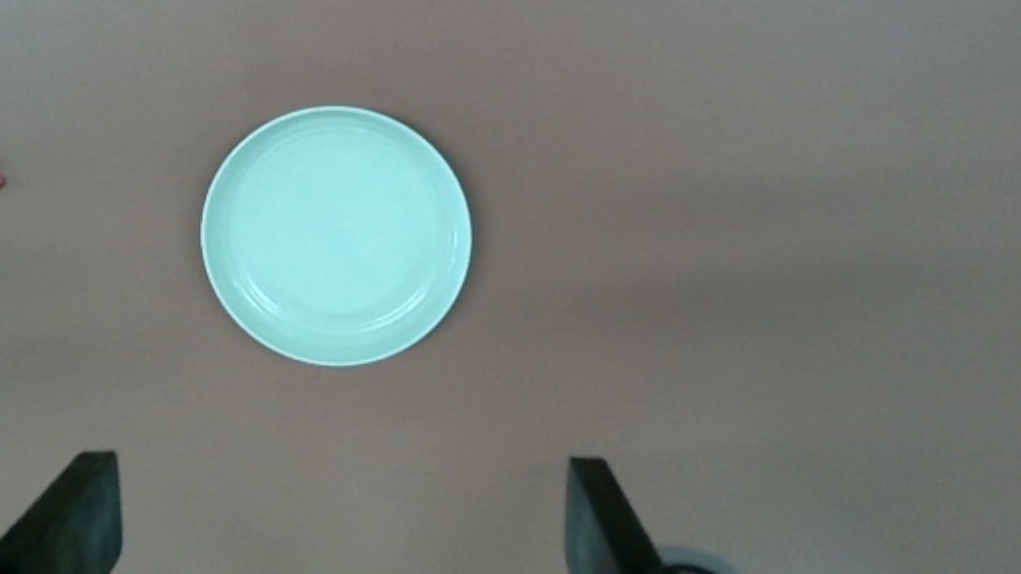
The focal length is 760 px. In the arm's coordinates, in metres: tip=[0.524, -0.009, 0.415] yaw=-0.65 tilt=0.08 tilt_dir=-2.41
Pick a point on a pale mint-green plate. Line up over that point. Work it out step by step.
Pale mint-green plate: at (337, 213)
Going straight down, the gripper lands at: (387, 172)
Error right in the picture: about -0.039 m
Error up in the picture: about -0.031 m
Picture right, in the arm's axes = (cos(yaw), sin(yaw)) = (cos(-0.65), sin(-0.65)) = (0.796, -0.605)
Picture up, in the arm's axes = (-sin(yaw), cos(yaw)) = (0.605, 0.796)
Move = error right * picture right + error up * picture up = -0.039 * (0.796, -0.605) + (-0.031) * (0.605, 0.796) = (-0.050, -0.001) m
Target = tip + move = (0.524, -0.009) + (-0.050, -0.001) = (0.474, -0.010) m
Distance to move = sqrt((-0.050)^2 + (-0.001)^2) = 0.050 m
Lined up before the move (within 0.02 m)? 0.050 >= 0.02, so no
